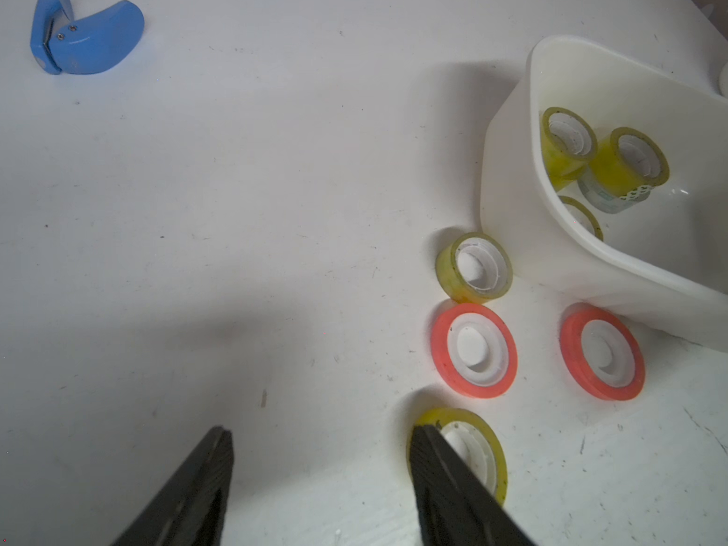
Q1. Can the hand, opened 90 millimeters, get around the yellow tape roll at x=474, y=270? True or false?
A1. true

Q2. Guess how far the blue cutter is from the lens.
A2. The camera is separated from the blue cutter by 192 millimeters.

Q3. Estimate the distance between the camera and the yellow tape roll at x=474, y=270.
A3. The photo places the yellow tape roll at x=474, y=270 at a depth of 209 millimeters.

Q4. So how far is the yellow tape roll at x=474, y=270 from the blue cutter at x=81, y=46?
A4. The direct distance between the yellow tape roll at x=474, y=270 and the blue cutter at x=81, y=46 works out to 280 millimeters.

